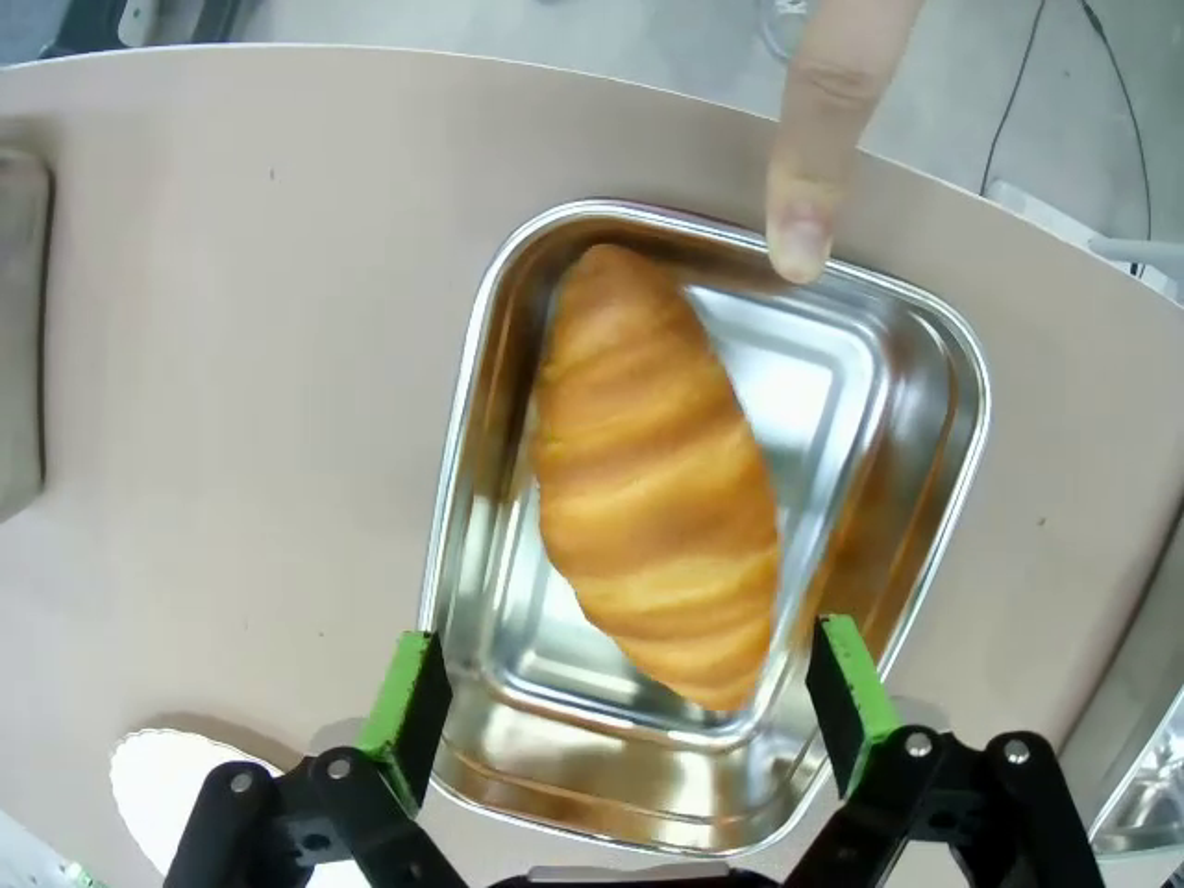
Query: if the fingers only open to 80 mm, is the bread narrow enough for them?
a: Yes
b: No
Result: a
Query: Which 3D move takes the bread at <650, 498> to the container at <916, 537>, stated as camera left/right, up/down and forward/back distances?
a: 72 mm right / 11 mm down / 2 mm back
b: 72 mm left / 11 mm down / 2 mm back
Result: a
